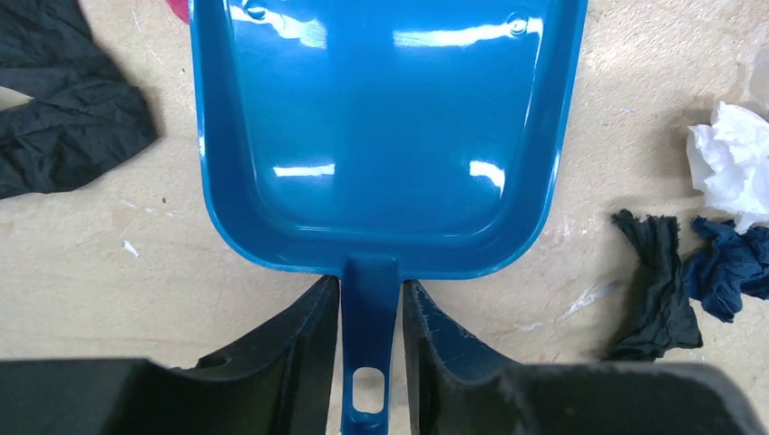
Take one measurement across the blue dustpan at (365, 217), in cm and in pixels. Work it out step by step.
Actual span ≈ 11.2 cm
Edge pixels: (211, 217), (545, 217)
Span in pixels = 545 - 211 = 334 px
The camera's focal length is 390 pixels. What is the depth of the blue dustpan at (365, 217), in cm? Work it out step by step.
Depth = focal length * actual span / span in pixels = 390 * 11.2 / 334 = 13.1 cm
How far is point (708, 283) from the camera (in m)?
0.141
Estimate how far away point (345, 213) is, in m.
0.150
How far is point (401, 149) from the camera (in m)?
0.144
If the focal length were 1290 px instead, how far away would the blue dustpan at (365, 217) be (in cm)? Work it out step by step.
Depth = focal length * actual span / span in pixels = 1290 * 11.2 / 334 = 43.3 cm
